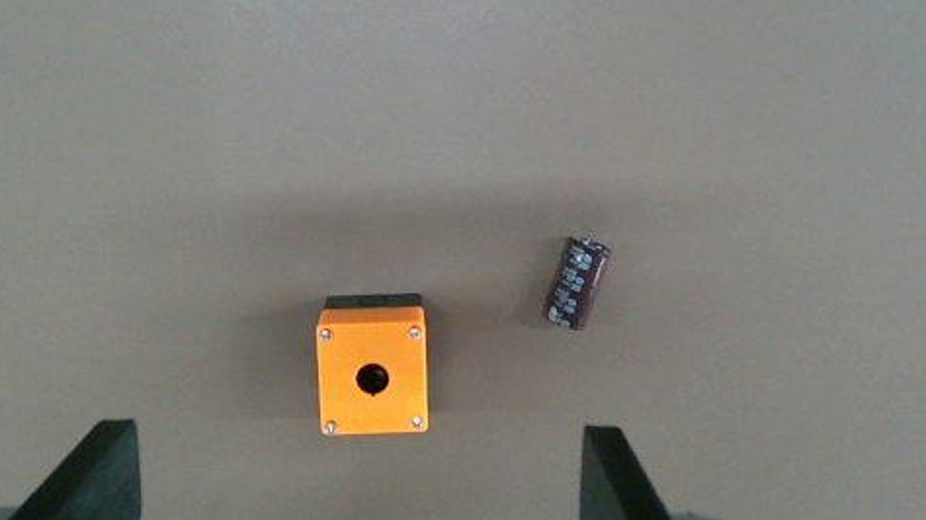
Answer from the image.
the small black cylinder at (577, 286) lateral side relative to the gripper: right
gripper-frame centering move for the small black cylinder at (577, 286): right: 128 millimetres, down: 66 millimetres
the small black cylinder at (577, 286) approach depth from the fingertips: 367 millimetres
